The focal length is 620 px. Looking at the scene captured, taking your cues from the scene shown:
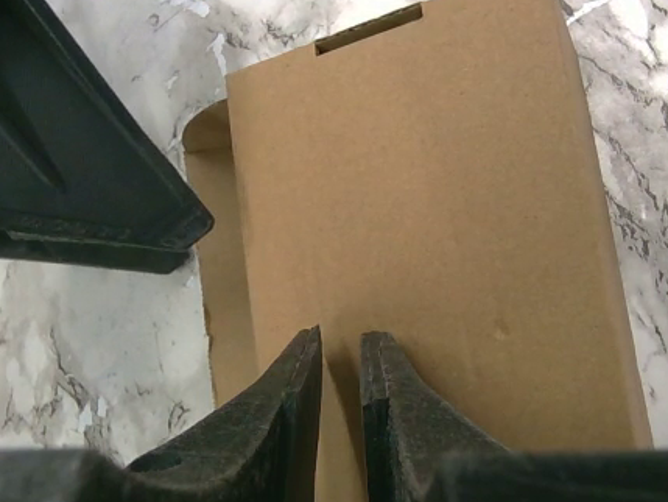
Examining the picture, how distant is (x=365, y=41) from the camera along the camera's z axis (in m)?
0.16

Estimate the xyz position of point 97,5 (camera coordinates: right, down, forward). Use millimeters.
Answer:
(-106, -110, 283)

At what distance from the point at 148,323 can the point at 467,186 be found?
0.16 m

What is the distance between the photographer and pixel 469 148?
5.61 inches

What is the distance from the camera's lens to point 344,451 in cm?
15.2

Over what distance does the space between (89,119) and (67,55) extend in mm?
15

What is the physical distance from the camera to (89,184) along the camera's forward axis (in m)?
0.15

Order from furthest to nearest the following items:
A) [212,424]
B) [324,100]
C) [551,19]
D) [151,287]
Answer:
[151,287] → [324,100] → [551,19] → [212,424]

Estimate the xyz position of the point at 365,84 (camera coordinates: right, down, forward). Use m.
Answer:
(0.008, -0.042, 0.155)

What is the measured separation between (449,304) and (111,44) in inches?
8.29

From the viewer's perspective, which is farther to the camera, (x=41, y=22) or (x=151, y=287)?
(x=151, y=287)

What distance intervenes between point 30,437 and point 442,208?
0.23 metres

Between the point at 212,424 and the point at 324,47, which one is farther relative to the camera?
the point at 324,47

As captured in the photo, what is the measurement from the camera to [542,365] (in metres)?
0.13

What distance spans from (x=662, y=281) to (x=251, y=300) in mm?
115

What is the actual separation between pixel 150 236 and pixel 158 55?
0.438ft

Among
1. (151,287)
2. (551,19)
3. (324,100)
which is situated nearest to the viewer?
(551,19)

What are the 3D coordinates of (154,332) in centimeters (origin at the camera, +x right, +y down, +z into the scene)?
(-7.2, 3.3, 25.1)

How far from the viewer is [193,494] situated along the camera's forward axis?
0.04 meters

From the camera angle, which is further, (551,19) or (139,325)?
(139,325)

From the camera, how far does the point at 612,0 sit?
0.18 meters

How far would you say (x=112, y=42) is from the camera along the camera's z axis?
0.907 feet

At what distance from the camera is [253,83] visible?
0.563 ft
